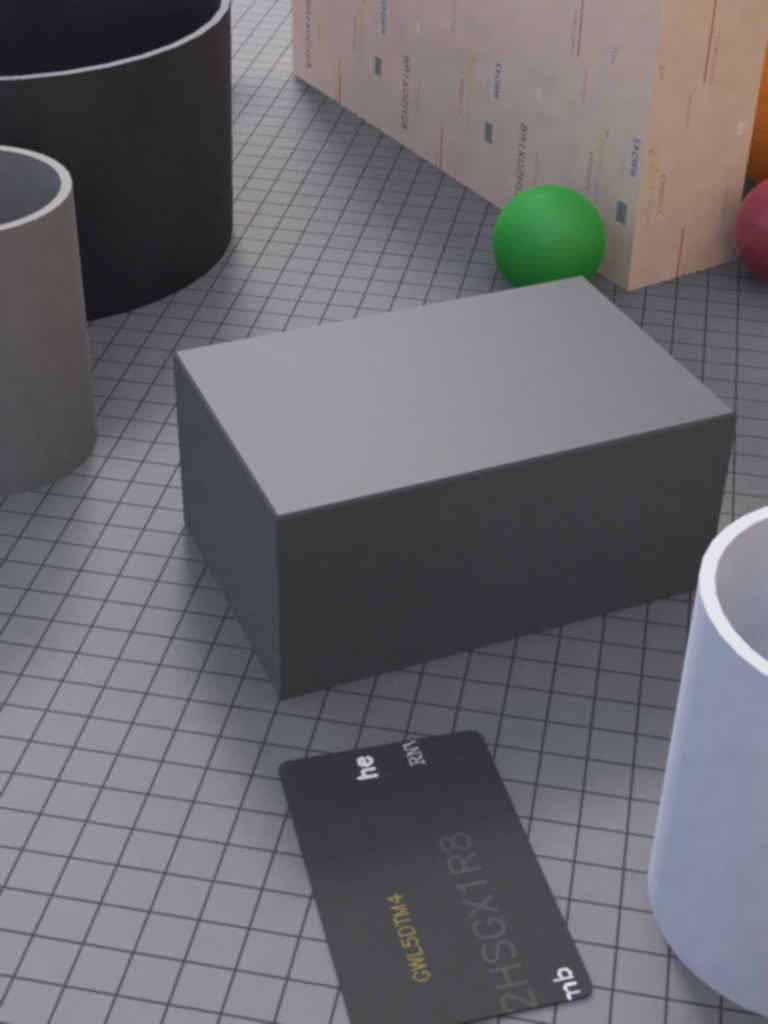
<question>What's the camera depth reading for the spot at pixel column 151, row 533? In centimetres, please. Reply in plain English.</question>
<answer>The image puts the spot at pixel column 151, row 533 at a depth of 48.2 cm.</answer>
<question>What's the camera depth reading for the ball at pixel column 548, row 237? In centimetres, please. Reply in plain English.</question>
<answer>The image puts the ball at pixel column 548, row 237 at a depth of 57.9 cm.</answer>
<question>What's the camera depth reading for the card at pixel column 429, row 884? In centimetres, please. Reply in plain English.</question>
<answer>The image puts the card at pixel column 429, row 884 at a depth of 37.1 cm.</answer>
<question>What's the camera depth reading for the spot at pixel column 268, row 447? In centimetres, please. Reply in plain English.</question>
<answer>The image puts the spot at pixel column 268, row 447 at a depth of 41.1 cm.</answer>
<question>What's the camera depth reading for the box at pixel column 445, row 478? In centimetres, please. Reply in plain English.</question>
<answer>The image puts the box at pixel column 445, row 478 at a depth of 40.1 cm.</answer>
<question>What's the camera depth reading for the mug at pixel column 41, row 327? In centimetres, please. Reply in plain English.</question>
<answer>The image puts the mug at pixel column 41, row 327 at a depth of 47.2 cm.</answer>
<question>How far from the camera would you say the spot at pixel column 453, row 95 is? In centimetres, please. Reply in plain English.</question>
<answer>The z-distance from the camera to the spot at pixel column 453, row 95 is 67.8 cm.</answer>
